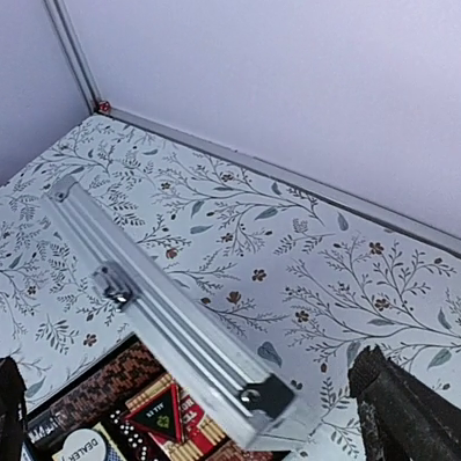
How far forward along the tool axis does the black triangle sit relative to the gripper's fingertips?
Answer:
About 13.6 cm
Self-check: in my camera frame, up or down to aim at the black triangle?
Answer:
Down
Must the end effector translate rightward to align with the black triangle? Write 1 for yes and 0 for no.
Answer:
0
